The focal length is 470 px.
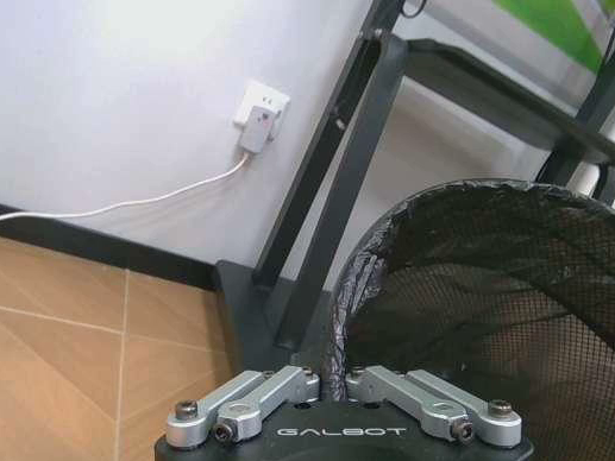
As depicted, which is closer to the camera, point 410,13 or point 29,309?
point 29,309

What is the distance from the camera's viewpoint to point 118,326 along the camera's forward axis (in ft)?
2.423

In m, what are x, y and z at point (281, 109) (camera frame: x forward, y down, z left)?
(0.907, -0.231, 0.050)

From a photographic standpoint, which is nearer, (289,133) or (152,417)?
(152,417)

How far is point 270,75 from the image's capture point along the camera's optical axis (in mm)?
886

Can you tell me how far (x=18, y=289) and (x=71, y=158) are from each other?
0.251m

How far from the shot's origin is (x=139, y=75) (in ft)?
2.683

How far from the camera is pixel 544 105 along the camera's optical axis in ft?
2.412

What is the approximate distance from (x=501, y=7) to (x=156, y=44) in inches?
27.24

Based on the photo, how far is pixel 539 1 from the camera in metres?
1.001

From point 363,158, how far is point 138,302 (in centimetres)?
47.0

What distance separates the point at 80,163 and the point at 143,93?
0.169 m

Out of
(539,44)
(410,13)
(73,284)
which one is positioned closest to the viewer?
(73,284)

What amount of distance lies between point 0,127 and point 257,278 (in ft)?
1.668

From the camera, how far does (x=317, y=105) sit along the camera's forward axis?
3.065 feet

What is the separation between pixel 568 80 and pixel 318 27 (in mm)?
617

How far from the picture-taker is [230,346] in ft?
2.268

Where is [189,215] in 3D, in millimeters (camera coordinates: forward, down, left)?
(932, -29, 235)

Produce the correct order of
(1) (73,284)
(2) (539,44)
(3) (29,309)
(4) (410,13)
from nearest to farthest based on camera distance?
(3) (29,309), (1) (73,284), (4) (410,13), (2) (539,44)

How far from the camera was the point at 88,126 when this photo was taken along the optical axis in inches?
32.28

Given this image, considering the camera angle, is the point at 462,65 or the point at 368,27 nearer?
the point at 462,65

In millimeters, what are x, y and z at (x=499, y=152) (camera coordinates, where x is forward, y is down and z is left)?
(1108, -182, -449)

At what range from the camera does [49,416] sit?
51.7 cm
